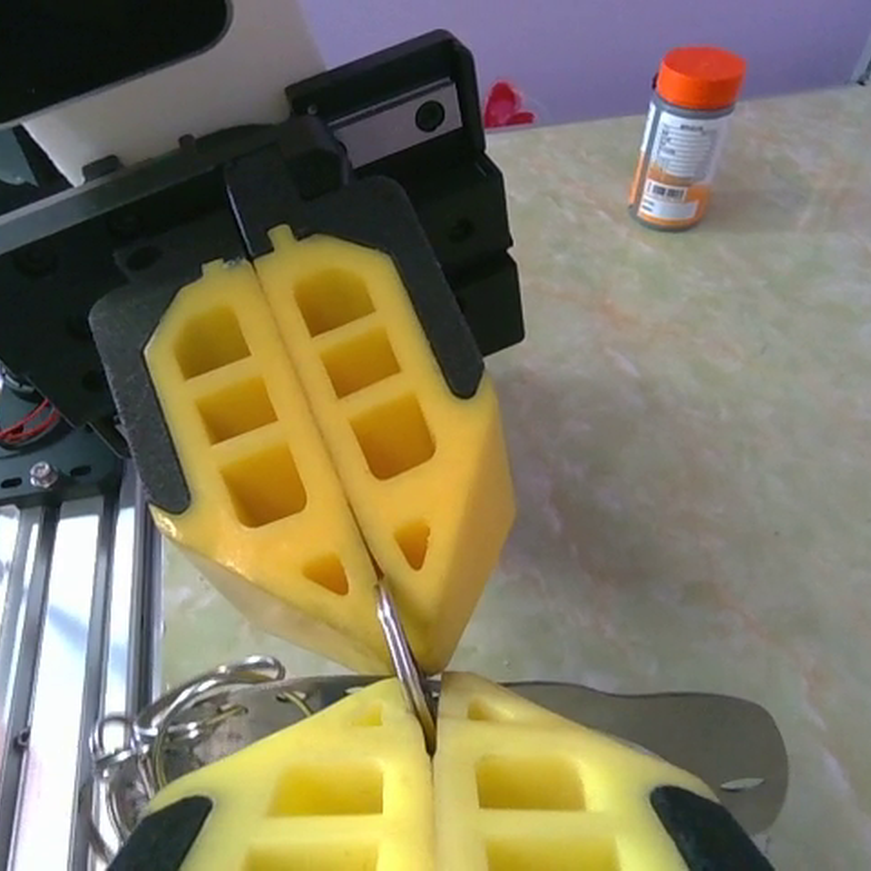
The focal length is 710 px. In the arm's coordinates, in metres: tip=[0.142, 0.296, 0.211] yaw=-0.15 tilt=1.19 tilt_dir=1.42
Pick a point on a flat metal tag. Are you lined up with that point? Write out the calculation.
Flat metal tag: pixel (701, 723)
Where the gripper would land if lowered straight down: below the image
Gap right in the image ≈ 0.109 m
Gap up in the image ≈ 0.071 m
Image right, in the arm's axes = (cos(yaw), sin(yaw)) = (cos(-0.15), sin(-0.15)) = (0.989, -0.149)
Image up, in the arm's axes = (-sin(yaw), cos(yaw)) = (0.149, 0.989)
Move = gap right · image right + gap up · image up = 0.109 · (0.989, -0.149) + 0.071 · (0.149, 0.989) = (0.118, 0.054) m
New position = tip + move = (0.142, 0.296) + (0.118, 0.054) = (0.260, 0.350) m
Length of the move = √(0.118² + 0.054²) = 0.130 m
Lined up (within 0.02 m)? 0.130 ≥ 0.02, so no
